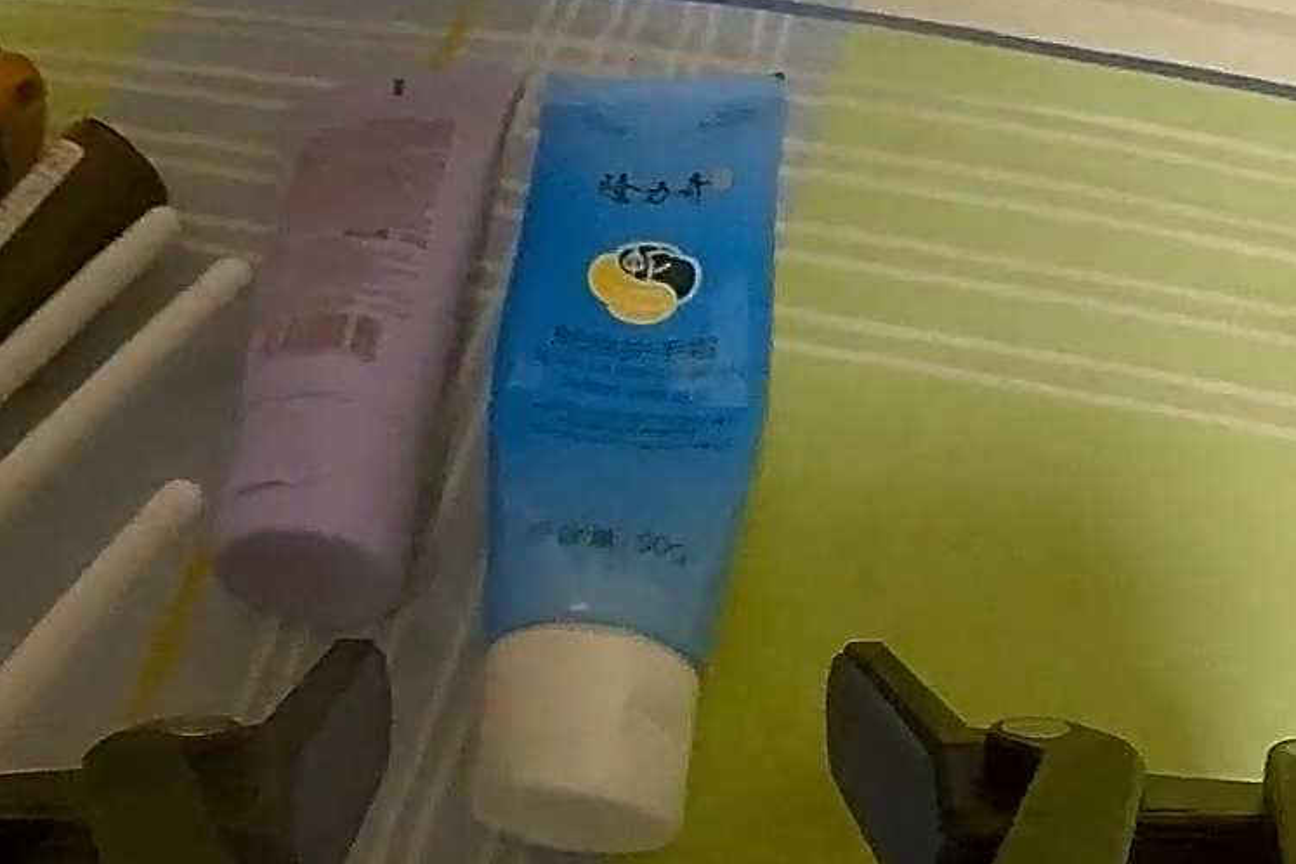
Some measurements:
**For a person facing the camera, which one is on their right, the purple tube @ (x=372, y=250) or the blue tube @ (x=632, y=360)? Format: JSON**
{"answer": "the purple tube"}

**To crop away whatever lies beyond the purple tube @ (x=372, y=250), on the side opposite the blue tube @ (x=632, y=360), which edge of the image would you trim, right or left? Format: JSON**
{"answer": "left"}

